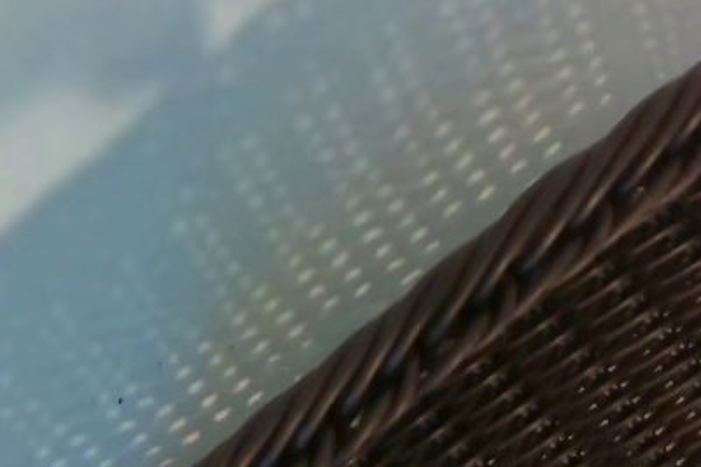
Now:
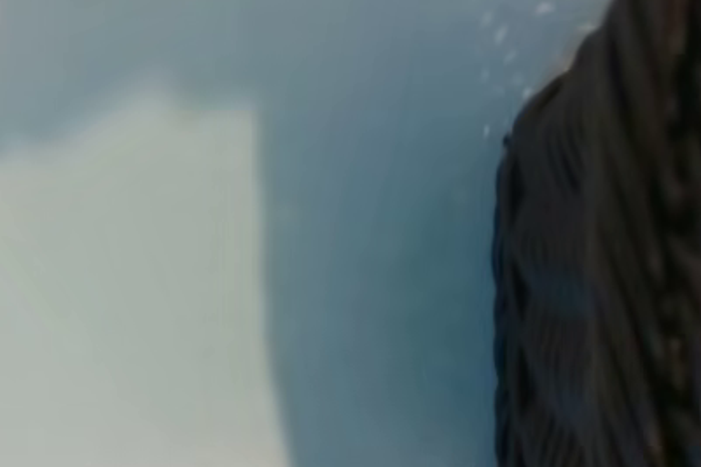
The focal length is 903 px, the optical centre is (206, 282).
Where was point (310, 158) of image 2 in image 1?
[240, 62]
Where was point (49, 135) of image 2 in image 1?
[50, 64]
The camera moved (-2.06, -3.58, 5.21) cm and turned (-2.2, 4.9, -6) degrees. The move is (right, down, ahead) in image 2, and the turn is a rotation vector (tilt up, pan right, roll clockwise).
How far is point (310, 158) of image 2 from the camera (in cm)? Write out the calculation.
Same point in image 1: (240, 62)
Lens distortion: small
Corrected for the turn = (240, 62) rotated by (2.2, -4.9, 6) degrees = (188, 26)
Parallax in y = 26 - 158 = -132 px
Pixels from centre = 26 - 282 = -256 px
Depth = (focal length * move down - pixels from centre * move ahead) / parallax = (903 * (-3.58) - (-256) * 5.21) / (-132) = (-3232.74 - (-1333.76)) / (-132) = -1898.98 / (-132) = 14.4 cm
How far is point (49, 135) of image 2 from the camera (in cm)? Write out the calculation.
Same point in image 1: (50, 64)
Lens distortion: small
Corrected for the turn = (50, 64) rotated by (2.2, -4.9, 6) degrees = (-6, 3)
Parallax in y = 3 - 135 = -132 px
Pixels from centre = 3 - 282 = -279 px
Depth = (focal length * move down - pixels from centre * move ahead) / parallax = (903 * (-3.58) - (-279) * 5.21) / (-132) = (-3232.74 - (-1453.59)) / (-132) = -1779.15 / (-132) = 13.5 cm
